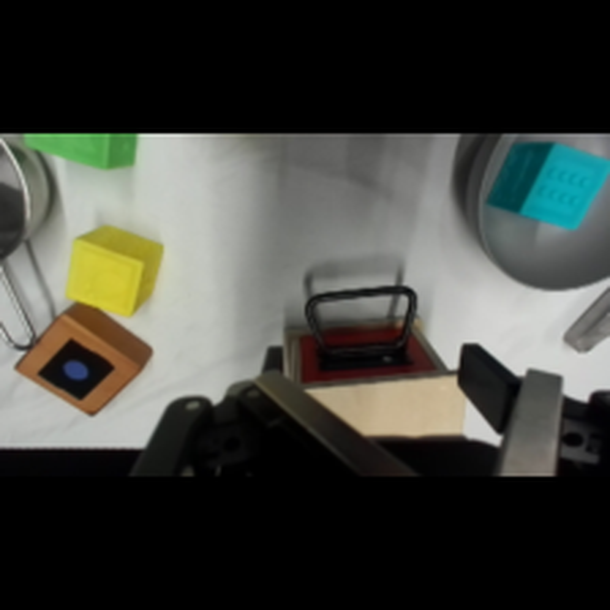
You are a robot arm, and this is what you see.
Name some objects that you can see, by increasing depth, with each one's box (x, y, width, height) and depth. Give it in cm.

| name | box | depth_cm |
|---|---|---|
| metal strainer | [0, 136, 52, 215] | 25.6 |
| cyan block | [487, 144, 123, 85] | 26.7 |
| wooden box | [283, 321, 183, 117] | 28.0 |
| yellow block | [68, 226, 95, 90] | 28.1 |
| brown block | [16, 305, 136, 109] | 32.8 |
| gray metal pan | [468, 133, 142, 158] | 33.8 |

